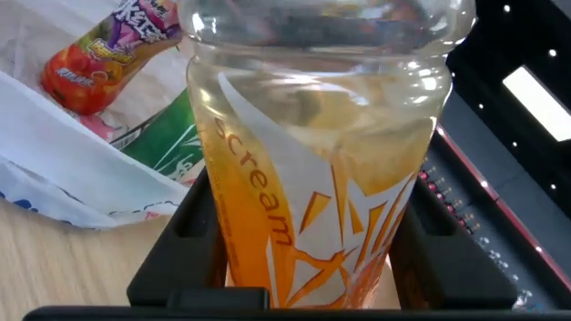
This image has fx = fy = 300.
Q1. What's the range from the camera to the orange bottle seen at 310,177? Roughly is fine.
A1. 7 cm

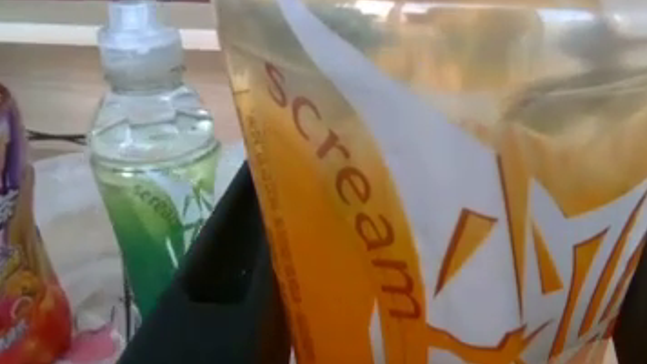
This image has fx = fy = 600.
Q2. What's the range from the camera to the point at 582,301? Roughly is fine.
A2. 7 cm

